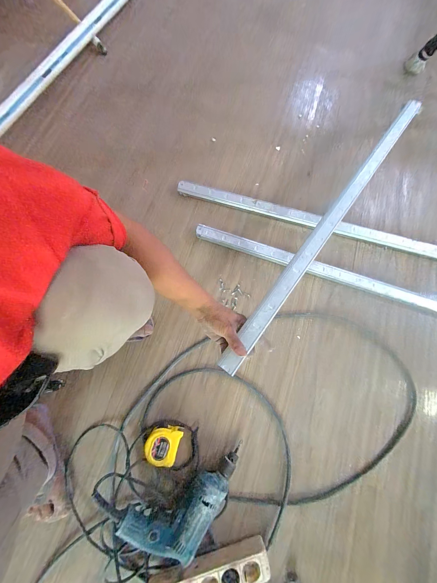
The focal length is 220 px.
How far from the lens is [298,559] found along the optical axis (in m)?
0.52

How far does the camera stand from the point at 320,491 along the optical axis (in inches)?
20.86

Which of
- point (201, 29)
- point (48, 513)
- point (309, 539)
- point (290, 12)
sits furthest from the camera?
point (201, 29)

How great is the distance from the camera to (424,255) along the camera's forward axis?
674mm

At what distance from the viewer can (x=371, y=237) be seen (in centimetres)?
68.5

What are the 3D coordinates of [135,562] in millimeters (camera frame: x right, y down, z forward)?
(-179, 583, 484)

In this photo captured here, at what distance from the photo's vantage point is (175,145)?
0.82 m

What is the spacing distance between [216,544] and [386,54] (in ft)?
7.36

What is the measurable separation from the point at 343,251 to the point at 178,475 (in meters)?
0.75

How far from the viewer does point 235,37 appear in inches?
41.16

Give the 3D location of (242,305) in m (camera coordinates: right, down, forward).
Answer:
(0.068, 0.039, 0.639)

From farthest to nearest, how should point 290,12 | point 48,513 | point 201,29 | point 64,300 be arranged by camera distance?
point 201,29
point 290,12
point 48,513
point 64,300

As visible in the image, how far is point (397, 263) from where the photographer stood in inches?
27.22

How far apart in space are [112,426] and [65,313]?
450 millimetres

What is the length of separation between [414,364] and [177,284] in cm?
68.1

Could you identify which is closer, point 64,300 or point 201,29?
point 64,300

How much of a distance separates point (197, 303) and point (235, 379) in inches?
10.91

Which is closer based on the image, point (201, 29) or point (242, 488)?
point (242, 488)

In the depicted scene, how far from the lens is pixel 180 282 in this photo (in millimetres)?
434

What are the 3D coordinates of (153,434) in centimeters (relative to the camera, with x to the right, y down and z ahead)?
(-15.0, 33.1, 51.9)

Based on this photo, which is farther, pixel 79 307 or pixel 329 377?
pixel 329 377

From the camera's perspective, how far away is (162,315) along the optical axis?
2.078ft

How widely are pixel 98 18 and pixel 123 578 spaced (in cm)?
162.5
